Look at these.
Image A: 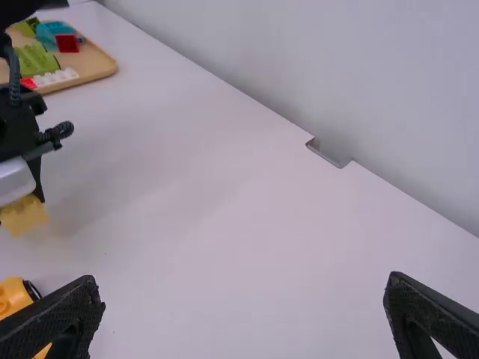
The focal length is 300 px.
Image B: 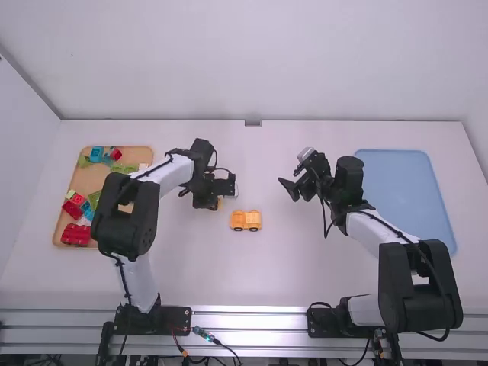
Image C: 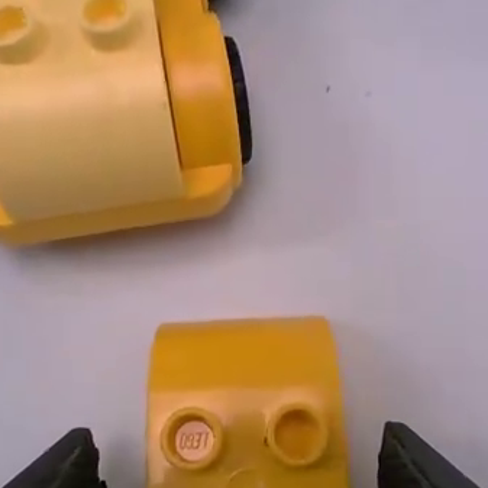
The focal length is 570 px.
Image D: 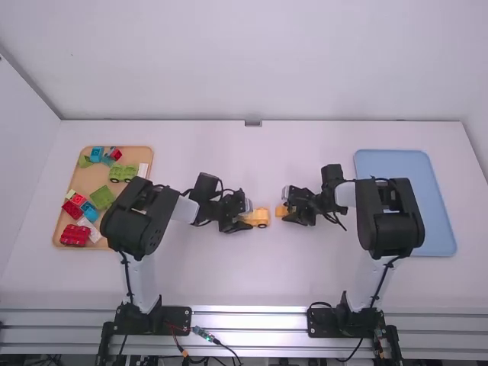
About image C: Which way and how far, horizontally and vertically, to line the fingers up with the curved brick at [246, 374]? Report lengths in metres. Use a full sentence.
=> In the plane perpendicular to the gripper's axis, the tool must move to align with the curved brick at [246, 374] by 0.001m to the right and 0.015m up.
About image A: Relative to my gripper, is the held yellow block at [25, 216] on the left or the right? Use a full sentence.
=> With respect to the fingers, the held yellow block at [25, 216] is located on the left.
